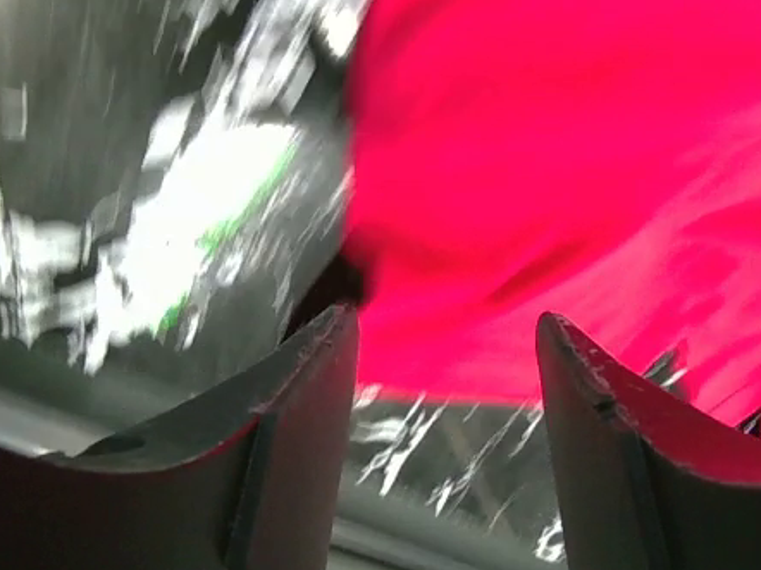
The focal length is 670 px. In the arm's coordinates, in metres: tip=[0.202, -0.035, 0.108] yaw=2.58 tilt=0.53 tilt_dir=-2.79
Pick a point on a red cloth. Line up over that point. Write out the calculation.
Red cloth: pixel (680, 69)
Going straight down, the gripper lands at: (352, 176)
Gap right in the picture ≈ 0.124 m
Gap up in the picture ≈ 0.032 m
Picture right, in the arm's axes = (cos(yaw), sin(yaw)) = (cos(2.58), sin(2.58)) = (-0.846, 0.533)
Picture up, in the arm's axes = (-sin(yaw), cos(yaw)) = (-0.533, -0.846)
Move = gap right × picture right + gap up × picture up = 0.124 × (-0.846, 0.533) + 0.032 × (-0.533, -0.846) = (-0.122, 0.039) m
Target = tip + move = (0.202, -0.035) + (-0.122, 0.039) = (0.080, 0.004) m
Length of the move = √((-0.122)² + 0.039²) = 0.128 m
Lined up before moving (within 0.02 m)? 0.128 ≥ 0.02, so no
